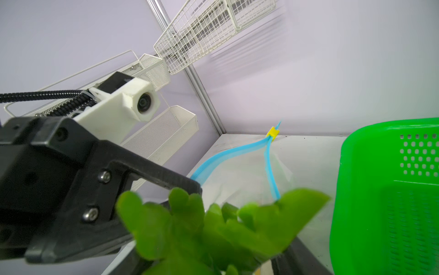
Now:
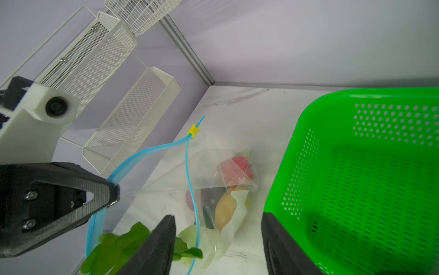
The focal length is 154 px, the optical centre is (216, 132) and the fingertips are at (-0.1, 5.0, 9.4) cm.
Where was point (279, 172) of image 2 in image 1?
[337, 202]
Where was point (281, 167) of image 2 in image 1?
[338, 198]
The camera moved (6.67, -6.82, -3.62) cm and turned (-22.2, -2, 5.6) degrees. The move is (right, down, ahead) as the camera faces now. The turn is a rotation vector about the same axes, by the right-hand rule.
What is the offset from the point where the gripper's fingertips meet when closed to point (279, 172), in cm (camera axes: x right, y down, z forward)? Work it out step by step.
Same point in image 1: (337, 202)
Lens distortion: small
Without the rotation = (337, 202) rotated by (22.2, 2, -5.6) degrees = (339, 128)
Disparity in x = 339 - 279 = 60 px
Pixels from centre = 339 - 216 = 123 px
Depth = (focal length * move right - pixels from centre * move ahead) / disparity = (154 * 6.67 - 123 * (-3.62)) / 60 = (1027.18 - (-445.26)) / 60 = 1472.44 / 60 = 24.5 cm
Right of the camera: about 9.9 cm
Down from the camera: about 5.9 cm
Offset = (right, down, depth) - fingertips = (9.9, 5.9, 24.5) - (-0.1, 5.0, 9.4) = (10.0, 0.9, 15.1) cm
Would closing now pinch that exact spot? no
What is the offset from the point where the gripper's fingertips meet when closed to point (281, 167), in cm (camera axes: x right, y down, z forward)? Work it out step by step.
Same point in image 1: (338, 198)
Lens distortion: small
Without the rotation = (338, 198) rotated by (22.2, 2, -5.6) degrees = (341, 124)
Disparity in x = 341 - 281 = 60 px
Pixels from centre = 341 - 216 = 125 px
Depth = (focal length * move right - pixels from centre * move ahead) / disparity = (154 * 6.67 - 125 * (-3.62)) / 60 = (1027.18 - (-452.5)) / 60 = 1479.68 / 60 = 24.7 cm
Right of the camera: about 10.4 cm
Down from the camera: about 5.2 cm
Offset = (right, down, depth) - fingertips = (10.4, 5.2, 24.7) - (-0.1, 5.0, 9.4) = (10.5, 0.2, 15.3) cm
Would closing now pinch that exact spot? no
